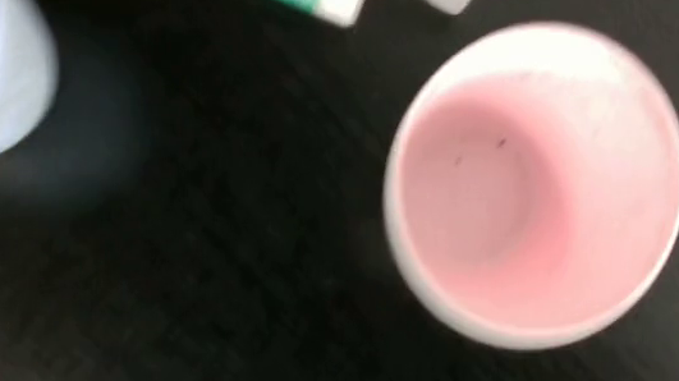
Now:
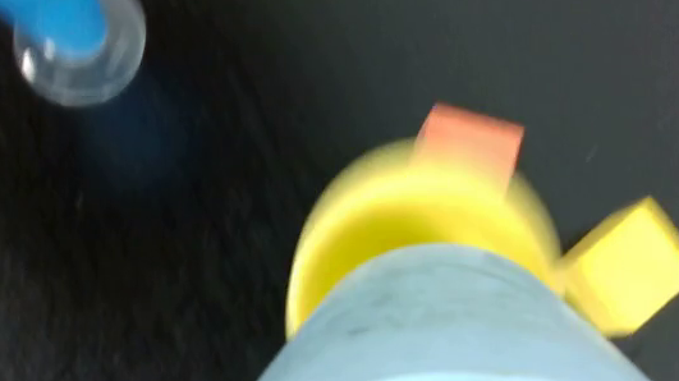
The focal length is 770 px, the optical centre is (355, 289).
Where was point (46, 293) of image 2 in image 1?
out of view
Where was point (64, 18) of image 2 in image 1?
out of view
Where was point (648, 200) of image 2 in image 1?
out of view
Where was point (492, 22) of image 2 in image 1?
out of view
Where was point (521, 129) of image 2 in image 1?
out of view
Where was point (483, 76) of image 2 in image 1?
out of view
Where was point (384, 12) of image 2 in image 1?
out of view
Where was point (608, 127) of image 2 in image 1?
out of view
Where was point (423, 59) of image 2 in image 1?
out of view
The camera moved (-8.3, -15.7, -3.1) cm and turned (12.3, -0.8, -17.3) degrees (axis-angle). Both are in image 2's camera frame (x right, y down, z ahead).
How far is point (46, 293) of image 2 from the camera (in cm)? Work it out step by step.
Match in image 1: out of view, so can't triangulate
Depth ≈ 30.4 cm
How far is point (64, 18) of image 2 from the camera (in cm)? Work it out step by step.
Match in image 1: out of view, so can't triangulate
Depth ≈ 27.2 cm
